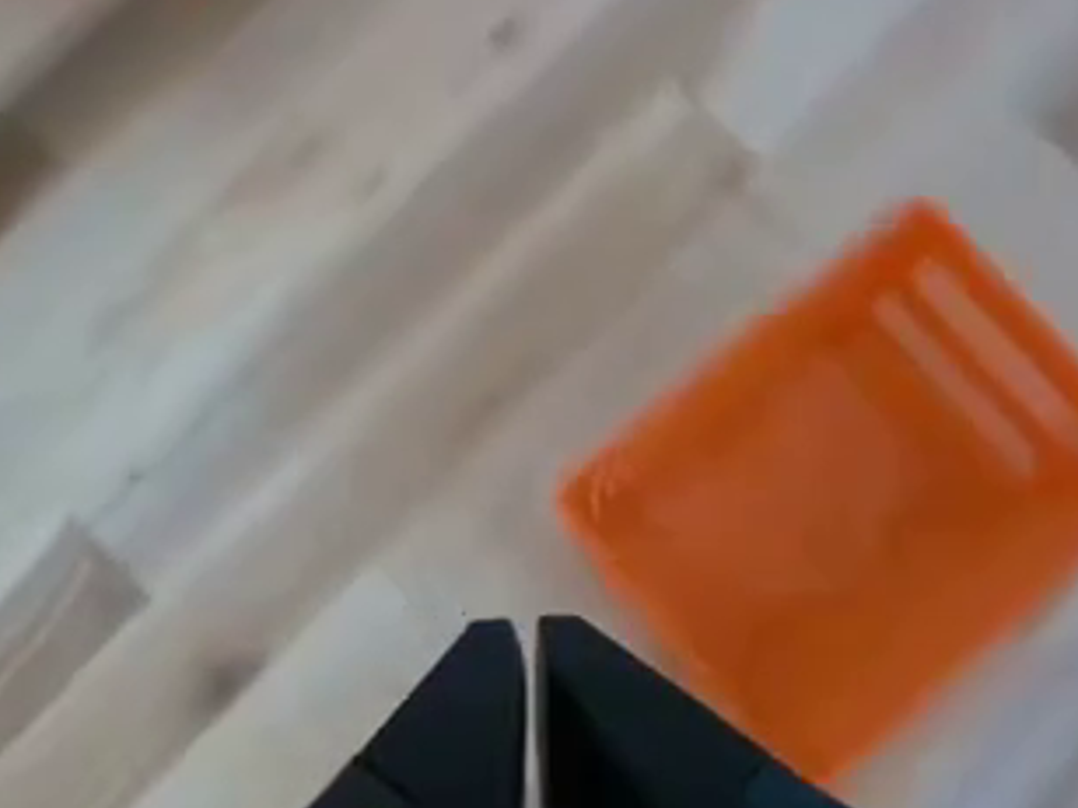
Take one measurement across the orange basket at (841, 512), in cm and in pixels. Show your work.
Physical span ≈ 12.4 cm
Edge pixels: (731, 342), (989, 642)
Span in the image = √((989 - 731)² + (642 - 342)²) = 396 px
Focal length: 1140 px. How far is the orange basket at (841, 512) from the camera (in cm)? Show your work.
Depth = focal length · physical span / span in the image = 1140 · 12.4 / 396 = 35.7 cm
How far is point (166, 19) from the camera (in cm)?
42.3
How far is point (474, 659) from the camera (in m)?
0.09
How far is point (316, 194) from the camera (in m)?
0.41
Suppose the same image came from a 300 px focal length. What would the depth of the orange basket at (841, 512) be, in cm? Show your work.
Depth = focal length · physical span / span in the image = 300 · 12.4 / 396 = 9.4 cm
